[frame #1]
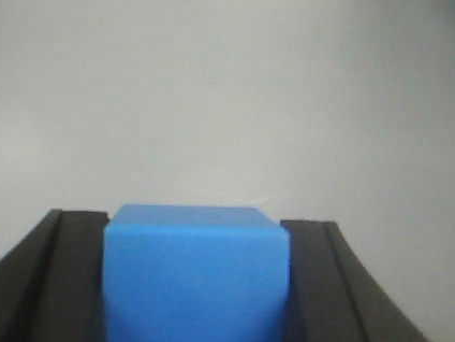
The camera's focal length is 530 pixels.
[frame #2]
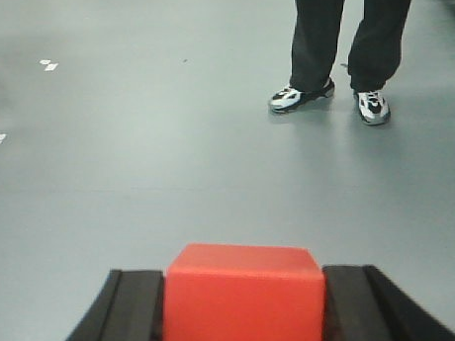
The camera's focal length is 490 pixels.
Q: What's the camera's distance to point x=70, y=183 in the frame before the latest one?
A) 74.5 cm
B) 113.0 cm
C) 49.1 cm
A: B
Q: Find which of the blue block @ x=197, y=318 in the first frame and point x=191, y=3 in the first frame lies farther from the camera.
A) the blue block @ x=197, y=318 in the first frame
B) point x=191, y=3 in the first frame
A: B
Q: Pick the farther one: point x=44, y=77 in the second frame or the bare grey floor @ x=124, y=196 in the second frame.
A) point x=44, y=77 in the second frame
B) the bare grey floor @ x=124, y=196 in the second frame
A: A
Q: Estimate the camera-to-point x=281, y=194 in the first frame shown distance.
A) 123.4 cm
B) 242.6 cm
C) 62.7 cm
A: A
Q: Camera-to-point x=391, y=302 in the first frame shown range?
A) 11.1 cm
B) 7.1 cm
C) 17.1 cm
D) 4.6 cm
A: A
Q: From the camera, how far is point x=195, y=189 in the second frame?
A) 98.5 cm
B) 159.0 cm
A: B
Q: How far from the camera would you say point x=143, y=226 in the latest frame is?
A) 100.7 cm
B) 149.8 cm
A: B
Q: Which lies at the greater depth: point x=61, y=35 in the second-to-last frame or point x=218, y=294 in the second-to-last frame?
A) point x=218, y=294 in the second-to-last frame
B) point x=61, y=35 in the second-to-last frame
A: B
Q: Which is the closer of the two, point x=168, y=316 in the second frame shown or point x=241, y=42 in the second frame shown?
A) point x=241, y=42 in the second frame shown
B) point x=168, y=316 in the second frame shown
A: B
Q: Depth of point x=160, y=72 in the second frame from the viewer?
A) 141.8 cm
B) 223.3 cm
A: B
